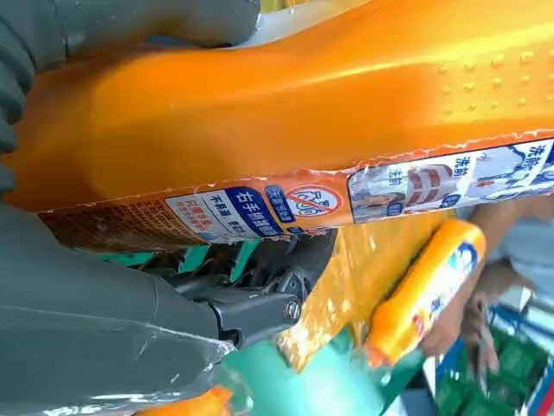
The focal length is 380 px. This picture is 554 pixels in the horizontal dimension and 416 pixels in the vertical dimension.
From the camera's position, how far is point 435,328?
598 mm

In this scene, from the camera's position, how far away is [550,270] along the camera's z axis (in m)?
0.745

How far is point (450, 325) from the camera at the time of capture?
0.615 m

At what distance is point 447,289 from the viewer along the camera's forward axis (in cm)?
52.8

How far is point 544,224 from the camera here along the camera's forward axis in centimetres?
71.2

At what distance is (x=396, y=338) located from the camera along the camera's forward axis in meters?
0.500

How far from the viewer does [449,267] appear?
0.533 meters

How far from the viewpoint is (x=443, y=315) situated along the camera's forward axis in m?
0.597

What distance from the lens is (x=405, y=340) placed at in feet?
1.650
